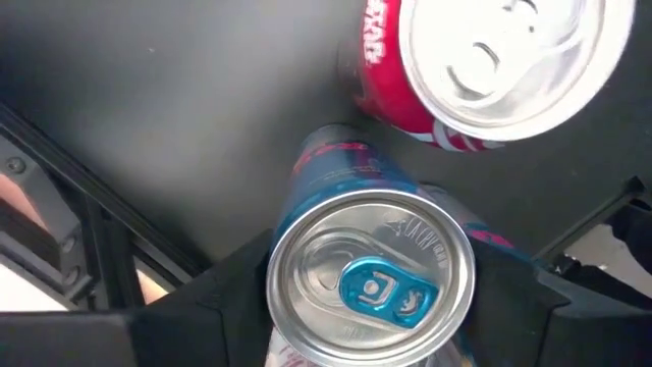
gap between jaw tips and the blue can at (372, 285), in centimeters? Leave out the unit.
3.1
